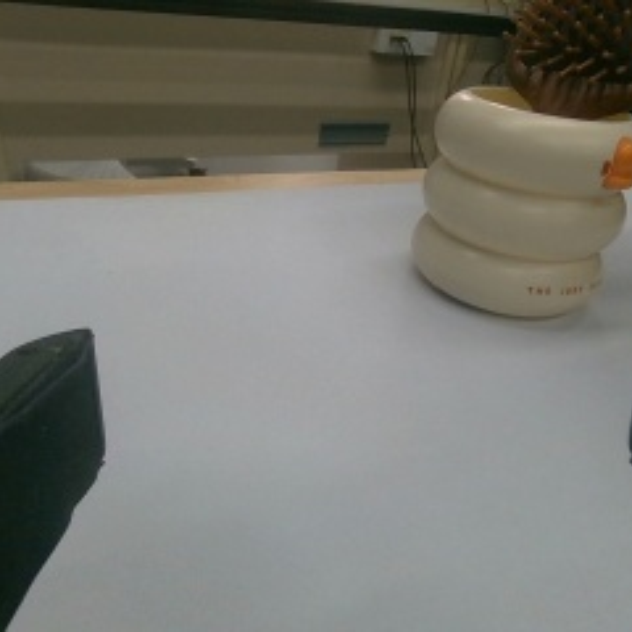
Operator: How wide does the hand have to open to take the cream holder in cm?
Robot: 9.6 cm
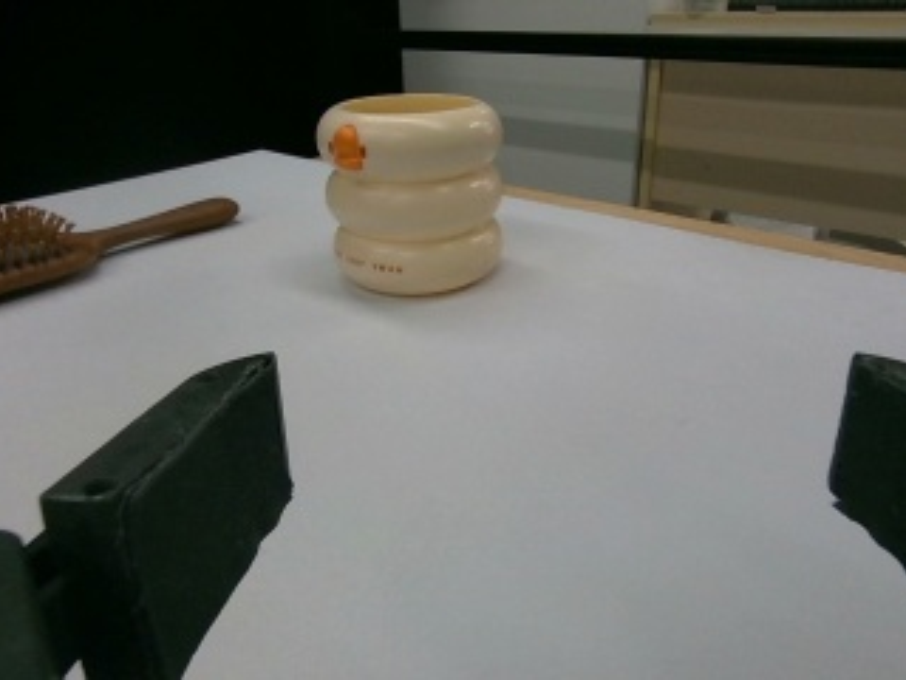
Operator: How wide does the hand have to open to take the cream ribbed ceramic cup located at 409,145 in cm?
Robot: 9.6 cm
